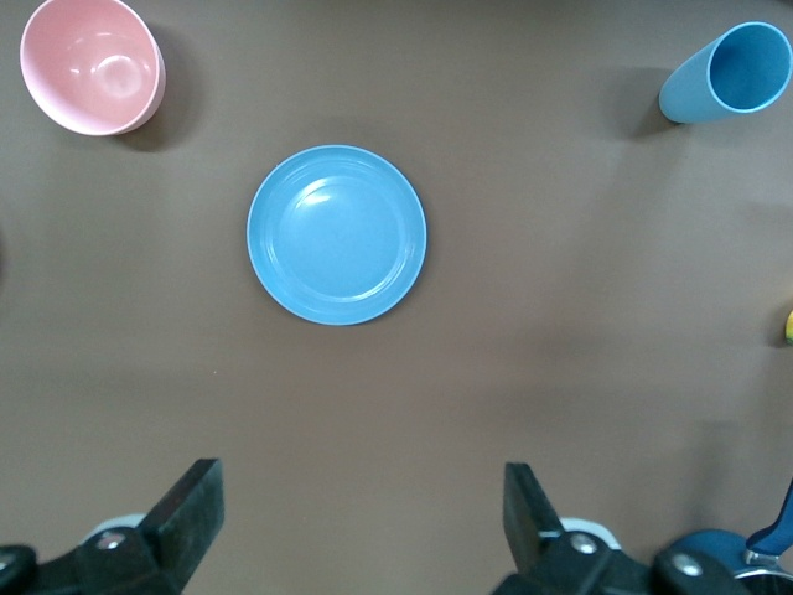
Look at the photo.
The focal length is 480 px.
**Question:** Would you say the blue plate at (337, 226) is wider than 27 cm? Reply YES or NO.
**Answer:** NO

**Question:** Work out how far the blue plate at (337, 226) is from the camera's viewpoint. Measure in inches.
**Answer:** Roughly 21.7 in

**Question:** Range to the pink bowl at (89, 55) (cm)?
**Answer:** Roughly 50.9 cm

